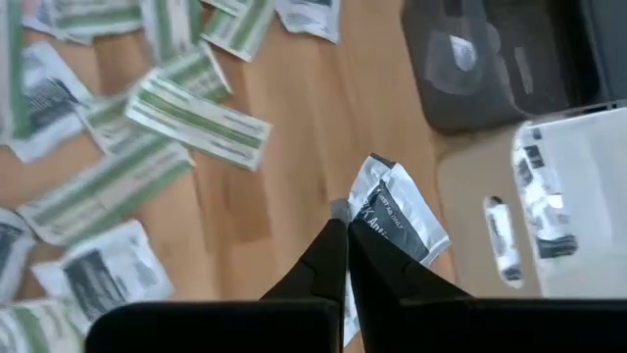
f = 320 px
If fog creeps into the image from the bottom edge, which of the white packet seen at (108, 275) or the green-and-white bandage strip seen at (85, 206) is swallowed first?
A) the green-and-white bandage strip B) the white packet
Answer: B) the white packet
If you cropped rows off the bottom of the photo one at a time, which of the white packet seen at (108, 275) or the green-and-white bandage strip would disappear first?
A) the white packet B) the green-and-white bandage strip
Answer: A) the white packet
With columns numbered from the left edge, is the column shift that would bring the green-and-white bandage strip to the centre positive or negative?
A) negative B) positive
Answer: B) positive
